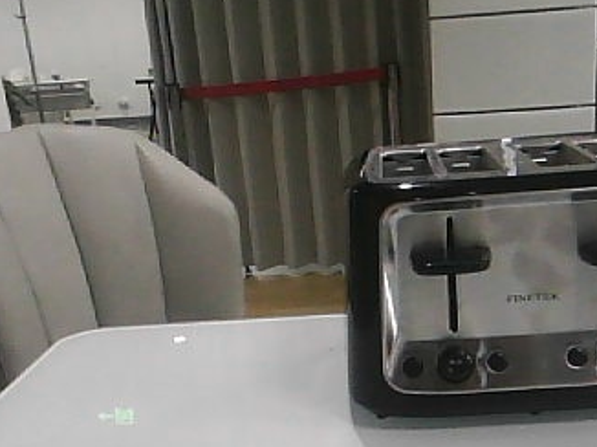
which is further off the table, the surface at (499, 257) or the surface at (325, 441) the surface at (499, 257)
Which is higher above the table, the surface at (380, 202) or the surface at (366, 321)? the surface at (380, 202)
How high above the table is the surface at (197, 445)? around 0.0 cm
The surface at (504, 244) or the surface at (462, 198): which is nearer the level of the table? the surface at (504, 244)
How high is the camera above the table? around 26.3 cm
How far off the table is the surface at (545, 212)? around 14.9 cm
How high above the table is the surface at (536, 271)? around 10.9 cm
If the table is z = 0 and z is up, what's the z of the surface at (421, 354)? around 5.5 cm
